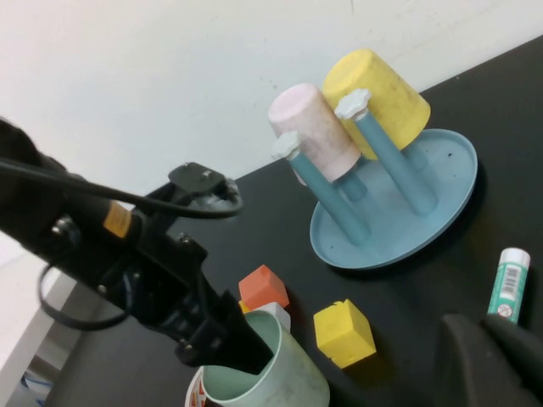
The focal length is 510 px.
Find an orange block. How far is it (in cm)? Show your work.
Location: (264, 287)
Edges: (239, 290), (283, 284)
Apparent size = sqrt((283 - 239)^2 + (290 - 284)^2) = 44 px
Real size: about 4.5 cm
Depth = focal length * real size / apparent size = 510 * 4.5 / 44 = 52.2 cm
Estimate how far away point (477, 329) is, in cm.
10.3
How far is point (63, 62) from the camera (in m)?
0.730
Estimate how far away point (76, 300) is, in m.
0.921
